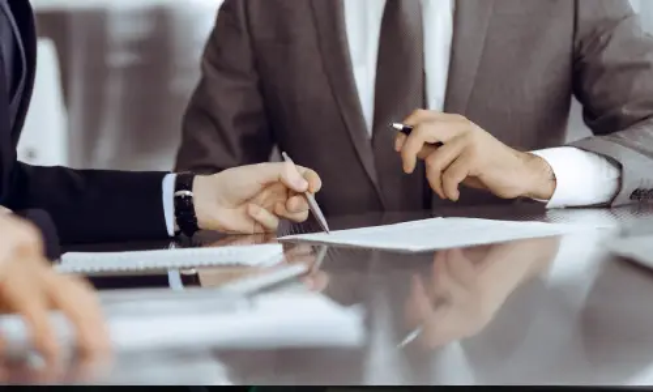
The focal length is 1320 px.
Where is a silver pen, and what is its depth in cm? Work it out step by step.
Position in the image: (311, 201)
Endpoints: (284, 152), (328, 231)
Apparent span = √((328 - 284)² + (231 - 152)²) = 90 px
Real span ≈ 9.2 cm
Distance = focal length × real span / apparent span = 1320 × 9.2 / 90 = 134.9 cm
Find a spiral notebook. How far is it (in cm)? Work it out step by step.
Position in the image: (170, 259)
Endpoints: (55, 267), (282, 254)
Apparent span = √((282 - 55)² + (267 - 254)²) = 227 px
Real span ≈ 19.8 cm
Distance = focal length × real span / apparent span = 1320 × 19.8 / 227 = 115.1 cm
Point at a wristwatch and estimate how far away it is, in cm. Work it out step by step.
Position in the image: (184, 204)
Endpoints: (183, 173), (188, 237)
Apparent span = √((188 - 183)² + (237 - 173)²) = 64 px
Real span ≈ 6.8 cm
Distance = focal length × real span / apparent span = 1320 × 6.8 / 64 = 140.2 cm
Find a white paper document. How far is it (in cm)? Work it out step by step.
Position in the image: (439, 234)
Endpoints: (280, 239), (606, 226)
Apparent span = √((606 - 280)² + (239 - 226)²) = 326 px
Real span ≈ 31.3 cm
Distance = focal length × real span / apparent span = 1320 × 31.3 / 326 = 126.7 cm
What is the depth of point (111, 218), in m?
1.389
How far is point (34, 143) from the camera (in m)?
2.025
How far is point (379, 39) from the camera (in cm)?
176.5
